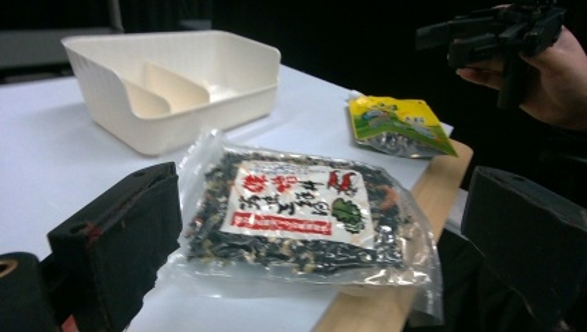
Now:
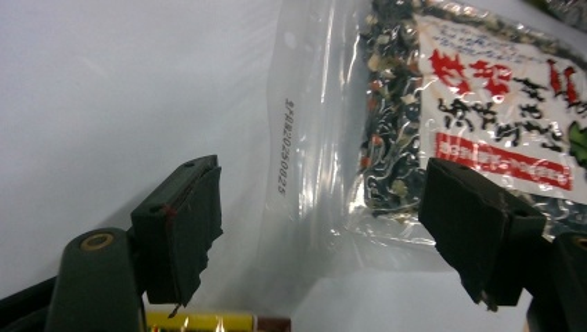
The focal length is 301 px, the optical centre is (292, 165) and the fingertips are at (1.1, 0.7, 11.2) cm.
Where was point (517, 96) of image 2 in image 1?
[295, 189]
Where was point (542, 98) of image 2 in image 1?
[314, 189]
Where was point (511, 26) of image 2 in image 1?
[315, 159]
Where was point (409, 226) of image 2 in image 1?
[210, 266]
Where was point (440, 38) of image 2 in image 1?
[254, 168]
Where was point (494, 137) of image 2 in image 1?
[276, 211]
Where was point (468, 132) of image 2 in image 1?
[256, 209]
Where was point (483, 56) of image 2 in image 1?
[281, 173]
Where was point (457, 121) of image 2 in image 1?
[249, 205]
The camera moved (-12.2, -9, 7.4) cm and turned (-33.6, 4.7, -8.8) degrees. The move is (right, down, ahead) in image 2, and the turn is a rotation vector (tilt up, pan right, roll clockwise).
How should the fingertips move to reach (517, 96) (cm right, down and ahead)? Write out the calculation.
In image 1: (295, 189)
Lens distortion: small
Without the rotation = (295, 189) rotated by (33.6, -4.7, 8.8) degrees = (279, -4)
Parallax in x = 279 - 517 = -238 px
Pixels from centre = 279 - 292 = -13 px
Depth = (focal length * move right - pixels from centre * move ahead) / parallax = (301 * (-12.2) - (-13) * 7.4) / (-238) = (-3672.2 - (-96.2)) / (-238) = -3576 / (-238) = 15.0 cm
Right of the camera: about 11.4 cm
Down from the camera: about -3.5 cm
Offset = (right, down, depth) - fingertips = (11.4, -3.5, 15.0) - (1.1, 0.7, 11.2) = (10.3, -4.2, 3.8) cm
Between the fingers? no
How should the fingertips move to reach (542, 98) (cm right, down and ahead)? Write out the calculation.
In image 1: (314, 189)
Lens distortion: small
Without the rotation = (314, 189) rotated by (33.6, -4.7, 8.8) degrees = (301, 0)
Parallax in x = 301 - 542 = -241 px
Pixels from centre = 301 - 292 = 9 px
Depth = (focal length * move right - pixels from centre * move ahead) / parallax = (301 * (-12.2) - 9 * 7.4) / (-241) = (-3672.2 - 66.6) / (-241) = -3738.8 / (-241) = 15.5 cm
Right of the camera = (x - centre x) * depth / focal length = (542 - 292) * 15.5 / 301 = 12.9 cm
Down from the camera = (y - centre y) * depth / focal length = (98 - 165) * 15.5 / 301 = -3.5 cm
Offset = (right, down, depth) - fingertips = (12.9, -3.5, 15.5) - (1.1, 0.7, 11.2) = (11.8, -4.2, 4.3) cm
Between the fingers? no
